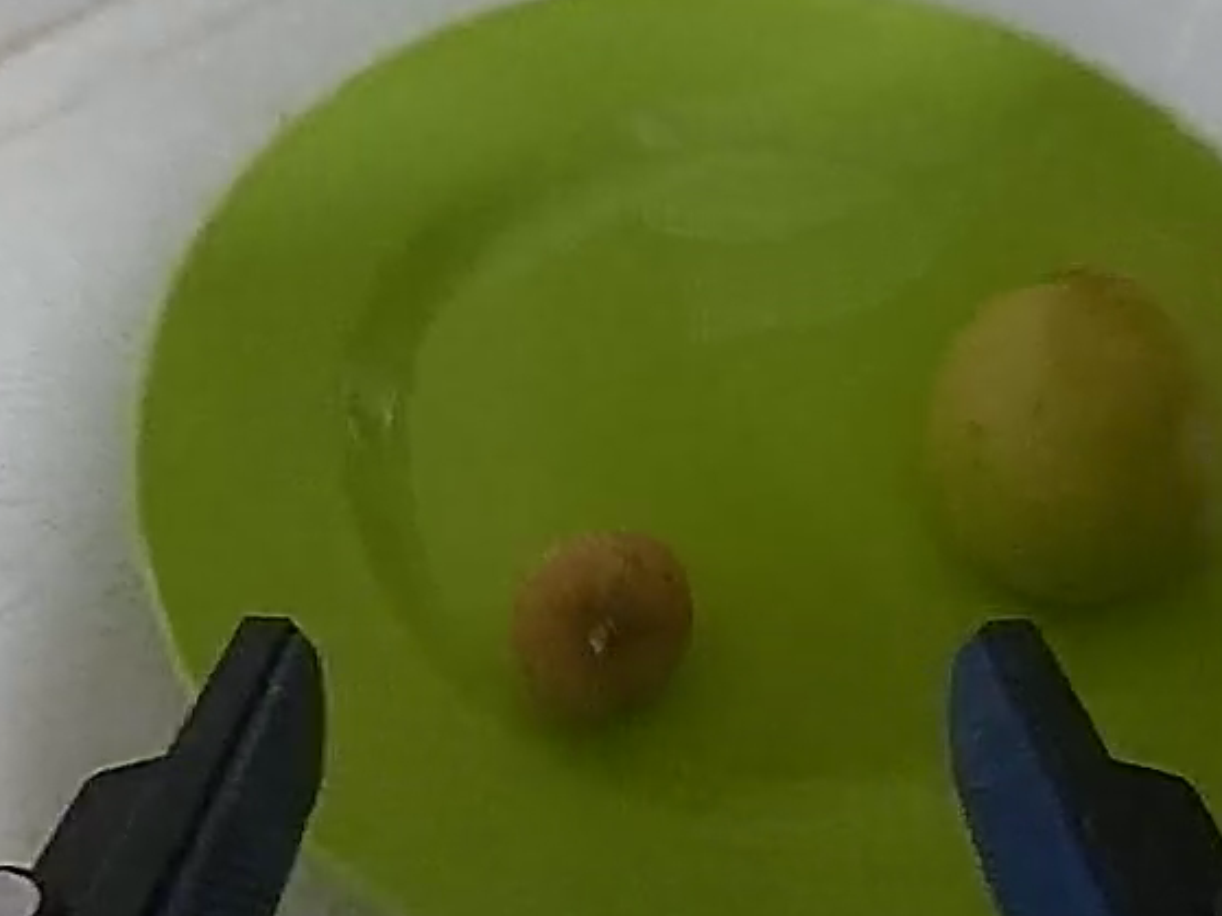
For a 5 cm opening, is the small brown kiwi near [604, 626] narrow enough?

Yep.

Ranking the larger yellow-green fruit near [1063, 440] and the lime green plate near [764, 178] by distance from the camera, which comes out farther? Use a full sentence.

Comparing the larger yellow-green fruit near [1063, 440] with the lime green plate near [764, 178], the object at greater depth is the lime green plate.

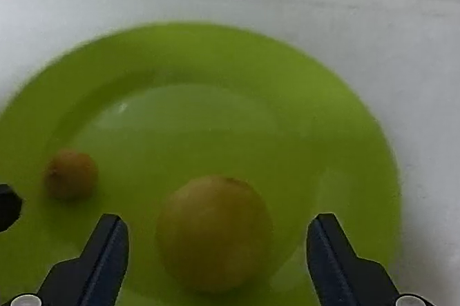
For a 3.6 cm opening, is the yellow-green fruit near [213, 233] narrow enough?

Nope.

Ranking the plate near [281, 104] and the yellow-green fruit near [213, 233] by distance from the camera, which comes out farther? Use a full sentence.

Comparing the plate near [281, 104] with the yellow-green fruit near [213, 233], the object at greater depth is the plate.

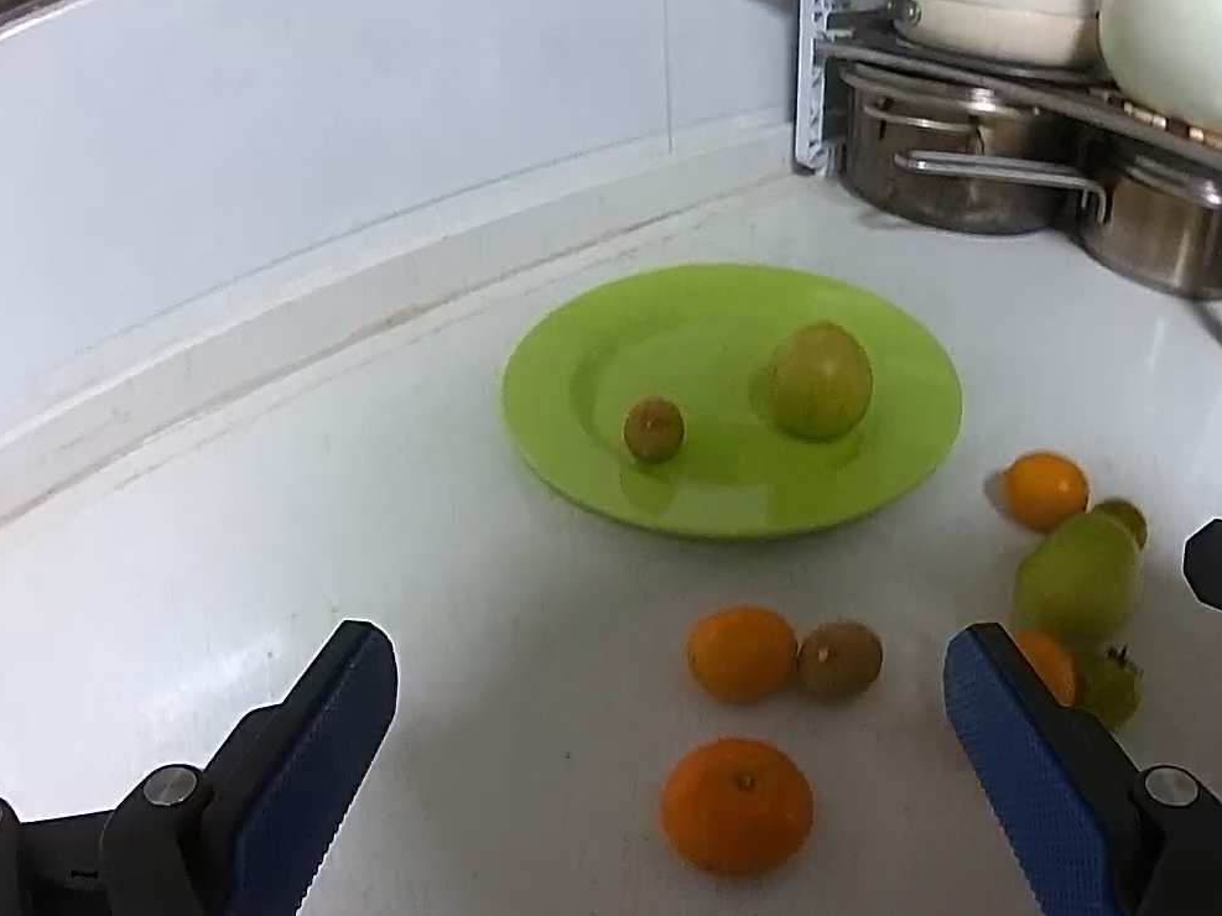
For a 2 cm opening, is the yellow-green apple near [819, 379] narrow enough?

Nope.

Ranking the yellow-green apple near [819, 379] and the kiwi near [837, 661] by distance from the camera, which comes out farther? Use a full sentence.

Comparing the yellow-green apple near [819, 379] with the kiwi near [837, 661], the object at greater depth is the yellow-green apple.

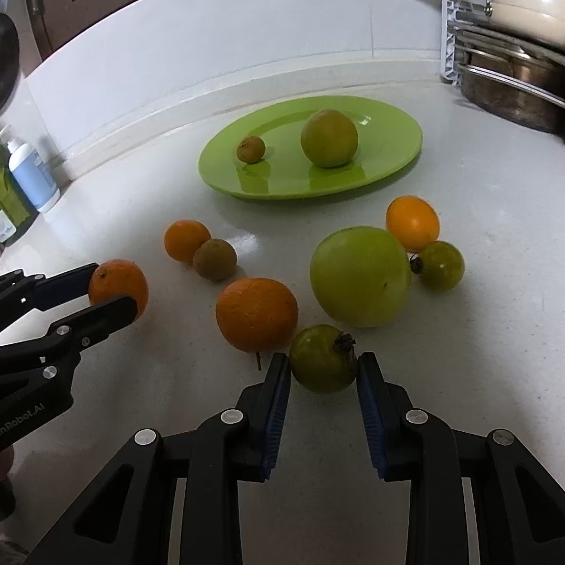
Ranking the pot rack near [527, 89] and the brown fruit near [215, 259] by distance from the camera, which comes out farther? Use a full sentence.

Comparing the pot rack near [527, 89] with the brown fruit near [215, 259], the object at greater depth is the pot rack.

